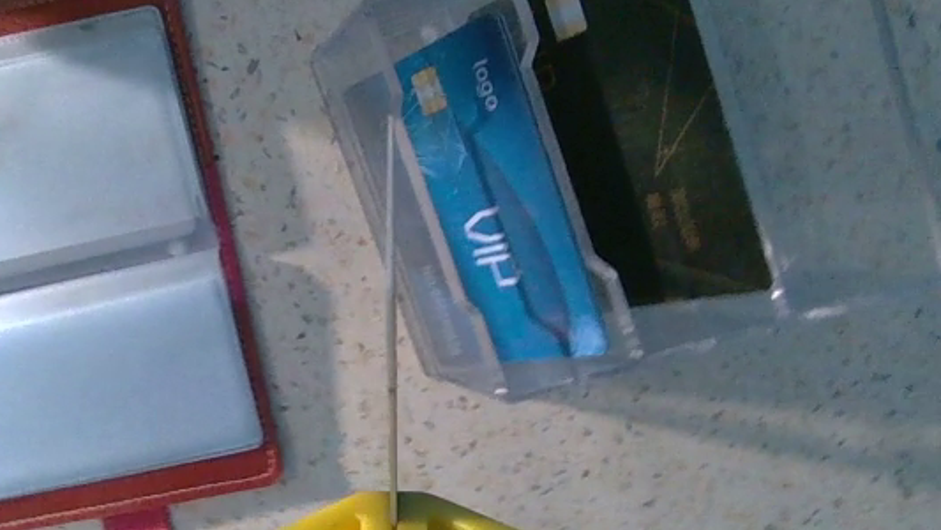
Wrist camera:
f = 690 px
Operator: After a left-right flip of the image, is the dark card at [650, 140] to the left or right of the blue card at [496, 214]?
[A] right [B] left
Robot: B
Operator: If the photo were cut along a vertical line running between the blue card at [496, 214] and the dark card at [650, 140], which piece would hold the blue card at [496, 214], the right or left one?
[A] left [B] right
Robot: A
